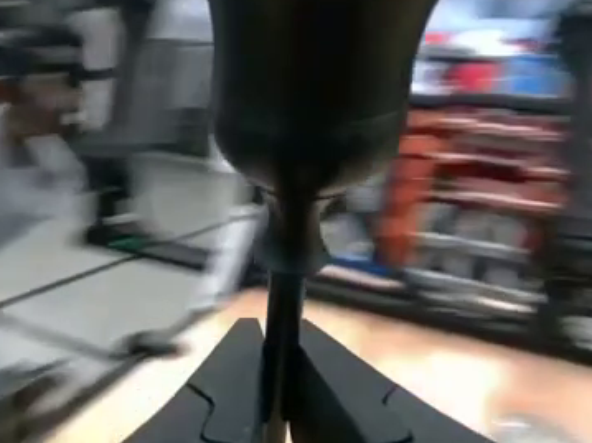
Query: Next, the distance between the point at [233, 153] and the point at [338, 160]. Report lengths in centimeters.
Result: about 1.6 centimeters
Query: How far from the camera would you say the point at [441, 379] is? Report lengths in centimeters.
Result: about 54.2 centimeters
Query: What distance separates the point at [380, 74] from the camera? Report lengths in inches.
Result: about 2.9 inches
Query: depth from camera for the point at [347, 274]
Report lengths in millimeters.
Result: about 761 millimeters
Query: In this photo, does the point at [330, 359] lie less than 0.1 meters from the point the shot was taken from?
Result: yes
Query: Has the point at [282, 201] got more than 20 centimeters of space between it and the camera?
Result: no
